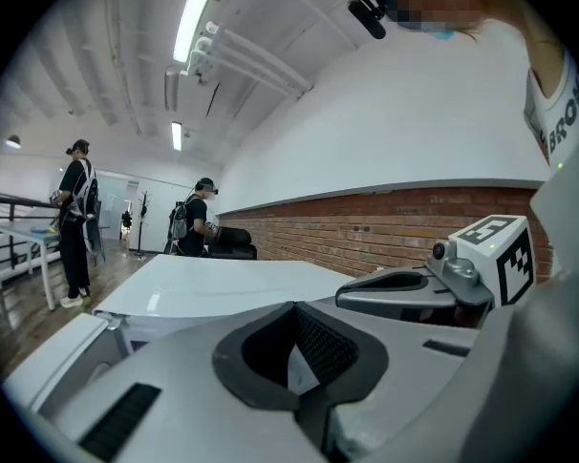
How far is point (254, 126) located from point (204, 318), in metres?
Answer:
Roughly 3.140 metres
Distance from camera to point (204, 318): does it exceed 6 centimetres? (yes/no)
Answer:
Yes
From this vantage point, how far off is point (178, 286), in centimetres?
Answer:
Roughly 15.3 centimetres
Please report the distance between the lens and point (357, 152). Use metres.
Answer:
Roughly 0.775 metres
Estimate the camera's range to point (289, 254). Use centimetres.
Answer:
Roughly 136.1 centimetres
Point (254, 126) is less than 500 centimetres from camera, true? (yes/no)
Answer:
Yes
